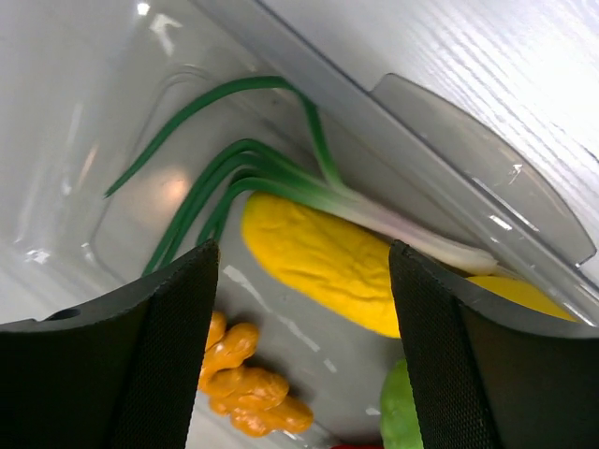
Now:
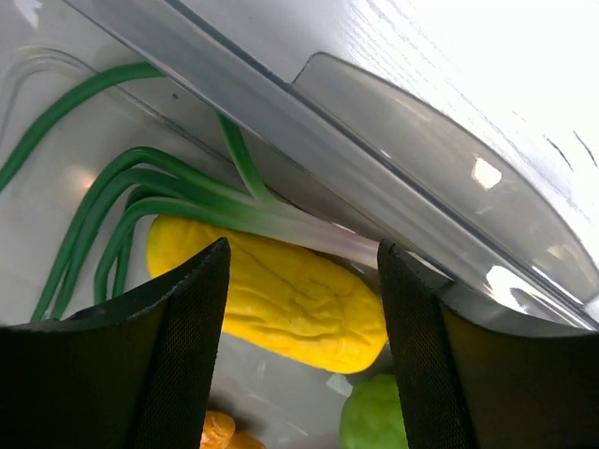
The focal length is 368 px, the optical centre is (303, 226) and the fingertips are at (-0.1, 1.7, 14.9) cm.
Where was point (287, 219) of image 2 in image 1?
[353, 202]
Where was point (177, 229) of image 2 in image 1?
[268, 204]
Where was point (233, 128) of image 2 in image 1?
[318, 125]
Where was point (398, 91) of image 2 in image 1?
[449, 104]
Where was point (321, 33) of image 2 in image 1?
[393, 57]
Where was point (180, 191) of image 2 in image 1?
[273, 174]
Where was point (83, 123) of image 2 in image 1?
[206, 120]
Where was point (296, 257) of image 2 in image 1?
[357, 234]
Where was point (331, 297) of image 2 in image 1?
[383, 268]
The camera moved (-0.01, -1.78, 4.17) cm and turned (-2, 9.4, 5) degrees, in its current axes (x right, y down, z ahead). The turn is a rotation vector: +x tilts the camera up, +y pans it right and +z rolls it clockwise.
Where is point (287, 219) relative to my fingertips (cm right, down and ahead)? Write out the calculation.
In image 1: (353, 202)
Lens distortion: small
With the camera's turn undone = (353, 202) rotated by (2, -9.4, -5) degrees = (290, 188)
Parallax in y = 188 - 219 = -31 px
Pixels from centre = 188 - 226 = -38 px
Depth = (focal length * move down - pixels from centre * move ahead) / parallax = (368 * (-1.78) - (-38) * 4.17) / (-31) = (-655.04 - (-158.46)) / (-31) = -496.58 / (-31) = 16.0 cm
Right of the camera = (x - centre x) * depth / focal length = (287 - 303) * 16.0 / 368 = -0.7 cm
Down from the camera = (y - centre y) * depth / focal length = (219 - 226) * 16.0 / 368 = -0.3 cm
Offset = (right, down, depth) - fingertips = (-0.7, -0.3, 16.0) - (-0.1, 1.7, 14.9) = (-0.6, -2.0, 1.1) cm
Between the fingers? no
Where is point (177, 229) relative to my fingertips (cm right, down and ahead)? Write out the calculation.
In image 1: (268, 204)
Lens distortion: small
With the camera's turn undone = (268, 204) rotated by (2, -9.4, -5) degrees = (203, 196)
Parallax in y = 196 - 229 = -33 px
Pixels from centre = 196 - 226 = -30 px
Depth = (focal length * move down - pixels from centre * move ahead) / parallax = (368 * (-1.78) - (-30) * 4.17) / (-33) = (-655.04 - (-125.1)) / (-33) = -529.94 / (-33) = 16.1 cm
Right of the camera = (x - centre x) * depth / focal length = (177 - 303) * 16.1 / 368 = -5.5 cm
Down from the camera = (y - centre y) * depth / focal length = (229 - 226) * 16.1 / 368 = 0.1 cm
Offset = (right, down, depth) - fingertips = (-5.5, 0.1, 16.1) - (-0.1, 1.7, 14.9) = (-5.4, -1.6, 1.2) cm
Between the fingers? no
